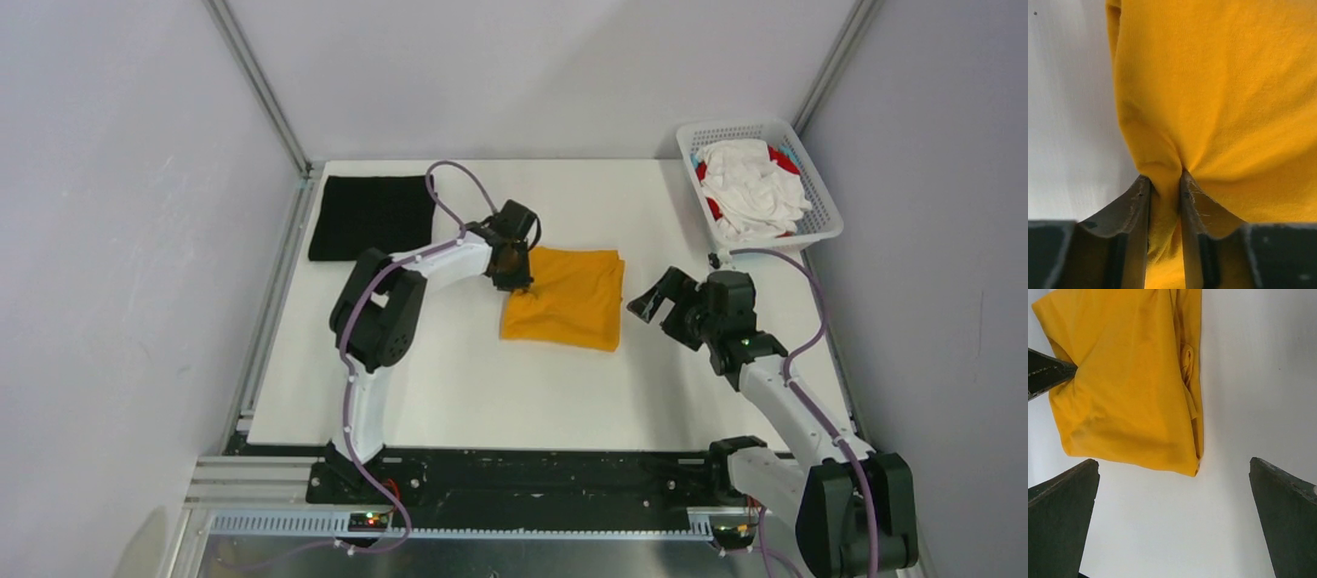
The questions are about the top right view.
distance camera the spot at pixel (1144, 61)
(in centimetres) 12.1 cm
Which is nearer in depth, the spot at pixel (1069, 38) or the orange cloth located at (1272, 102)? the spot at pixel (1069, 38)
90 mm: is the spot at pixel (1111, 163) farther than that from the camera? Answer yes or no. yes
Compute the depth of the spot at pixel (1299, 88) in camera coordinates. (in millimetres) 138 mm
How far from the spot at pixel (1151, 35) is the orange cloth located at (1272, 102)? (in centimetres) 7.2 cm
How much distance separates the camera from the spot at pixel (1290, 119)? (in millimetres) 146 mm
